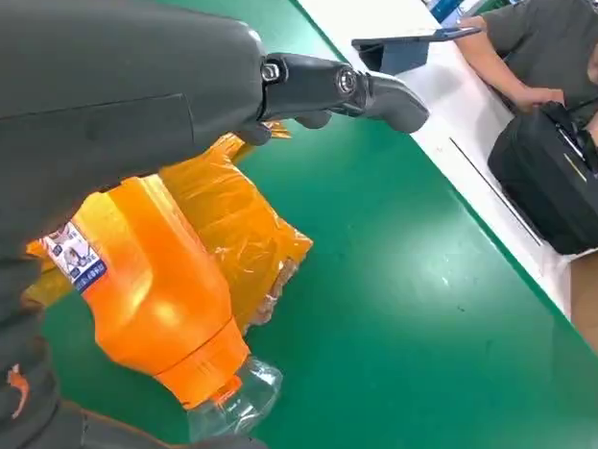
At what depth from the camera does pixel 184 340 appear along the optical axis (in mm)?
232

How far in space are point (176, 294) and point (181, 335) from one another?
0.074 feet

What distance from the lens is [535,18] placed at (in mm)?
1045

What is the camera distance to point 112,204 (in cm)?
22.6

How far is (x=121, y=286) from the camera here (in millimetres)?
226

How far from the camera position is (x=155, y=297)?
0.225 metres

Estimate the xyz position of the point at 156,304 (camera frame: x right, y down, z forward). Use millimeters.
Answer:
(-75, 43, 225)

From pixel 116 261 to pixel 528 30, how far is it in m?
1.223

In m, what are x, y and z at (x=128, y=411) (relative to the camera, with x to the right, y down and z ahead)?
(-0.100, 0.110, 0.248)

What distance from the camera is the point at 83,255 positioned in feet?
0.755

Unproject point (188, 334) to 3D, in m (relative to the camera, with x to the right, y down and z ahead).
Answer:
(-0.061, 0.061, 0.232)

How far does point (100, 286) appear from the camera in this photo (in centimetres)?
23.0

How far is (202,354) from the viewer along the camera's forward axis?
9.34 inches

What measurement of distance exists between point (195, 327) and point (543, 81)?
1.157 meters

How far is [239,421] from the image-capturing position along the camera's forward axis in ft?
0.794
